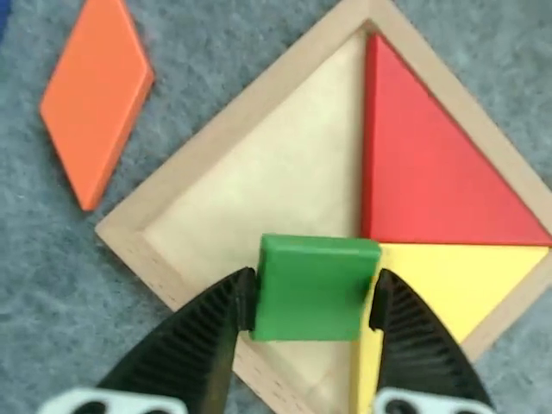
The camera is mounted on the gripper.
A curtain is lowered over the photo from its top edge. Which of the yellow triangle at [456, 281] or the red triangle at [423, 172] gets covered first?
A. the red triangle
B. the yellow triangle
A. the red triangle
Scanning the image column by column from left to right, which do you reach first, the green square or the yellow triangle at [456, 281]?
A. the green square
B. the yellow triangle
A. the green square
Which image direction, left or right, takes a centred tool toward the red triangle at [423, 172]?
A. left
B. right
B. right
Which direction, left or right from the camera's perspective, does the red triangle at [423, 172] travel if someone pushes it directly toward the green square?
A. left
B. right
A. left
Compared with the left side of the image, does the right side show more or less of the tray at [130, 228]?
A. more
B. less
B. less
